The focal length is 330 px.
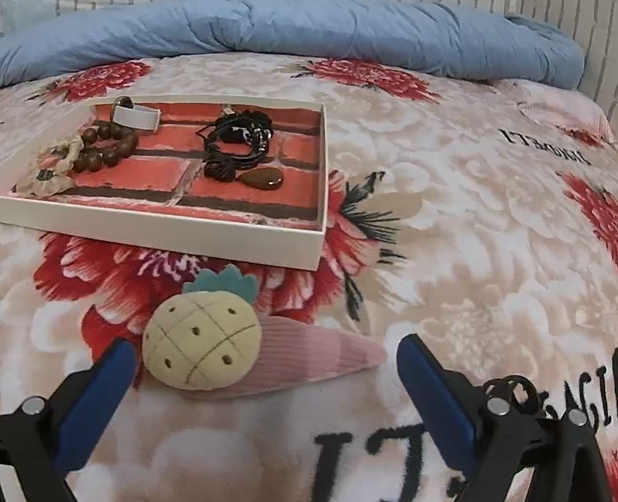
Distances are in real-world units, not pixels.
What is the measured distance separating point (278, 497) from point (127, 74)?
74.6 cm

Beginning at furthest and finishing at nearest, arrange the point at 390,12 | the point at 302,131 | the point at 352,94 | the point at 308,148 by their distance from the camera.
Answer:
the point at 390,12
the point at 352,94
the point at 302,131
the point at 308,148

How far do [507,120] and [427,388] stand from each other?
2.188ft

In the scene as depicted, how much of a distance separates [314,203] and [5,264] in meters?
0.271

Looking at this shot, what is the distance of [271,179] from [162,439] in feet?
0.712

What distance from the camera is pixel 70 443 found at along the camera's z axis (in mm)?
55

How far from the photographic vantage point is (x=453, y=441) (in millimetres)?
72

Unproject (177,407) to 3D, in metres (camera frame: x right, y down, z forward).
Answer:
(-0.065, 0.082, 0.147)

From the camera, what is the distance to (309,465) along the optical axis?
0.137 m

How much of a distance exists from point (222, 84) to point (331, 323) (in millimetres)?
444

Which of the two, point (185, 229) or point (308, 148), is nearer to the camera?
point (185, 229)

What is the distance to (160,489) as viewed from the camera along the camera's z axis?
11.3 cm

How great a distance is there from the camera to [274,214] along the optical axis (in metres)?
0.259

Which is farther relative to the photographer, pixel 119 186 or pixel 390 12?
pixel 390 12

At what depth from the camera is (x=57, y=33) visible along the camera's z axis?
53.6 cm

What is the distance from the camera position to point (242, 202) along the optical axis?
0.868 ft

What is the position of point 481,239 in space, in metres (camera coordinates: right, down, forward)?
(0.155, -0.009, 0.266)

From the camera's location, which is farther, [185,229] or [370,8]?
[370,8]

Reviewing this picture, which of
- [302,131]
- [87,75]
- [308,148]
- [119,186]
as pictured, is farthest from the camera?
[87,75]

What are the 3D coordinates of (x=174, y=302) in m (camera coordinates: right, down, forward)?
(-0.068, 0.027, 0.156)

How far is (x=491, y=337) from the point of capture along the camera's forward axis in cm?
19.8

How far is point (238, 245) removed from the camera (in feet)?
0.685

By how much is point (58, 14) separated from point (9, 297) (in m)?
1.328
